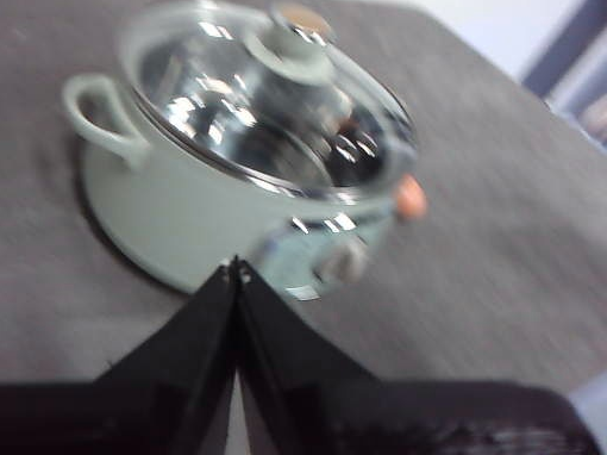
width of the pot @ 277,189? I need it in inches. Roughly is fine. About 10 in, judging by the image.
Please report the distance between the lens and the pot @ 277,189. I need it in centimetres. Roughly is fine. 32 cm, roughly.
